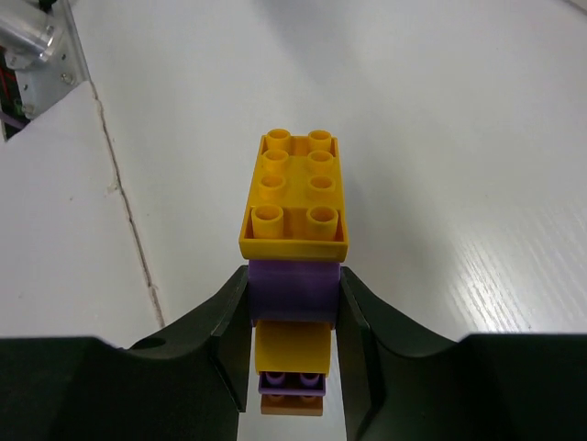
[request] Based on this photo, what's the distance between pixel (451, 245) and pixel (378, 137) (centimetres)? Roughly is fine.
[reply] 9
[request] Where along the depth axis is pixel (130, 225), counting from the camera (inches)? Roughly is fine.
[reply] 13
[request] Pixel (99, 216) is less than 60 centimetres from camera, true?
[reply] yes
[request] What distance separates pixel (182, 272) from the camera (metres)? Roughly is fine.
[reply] 0.30
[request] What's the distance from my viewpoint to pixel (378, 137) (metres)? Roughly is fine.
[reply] 0.26
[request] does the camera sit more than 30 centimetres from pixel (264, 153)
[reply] no
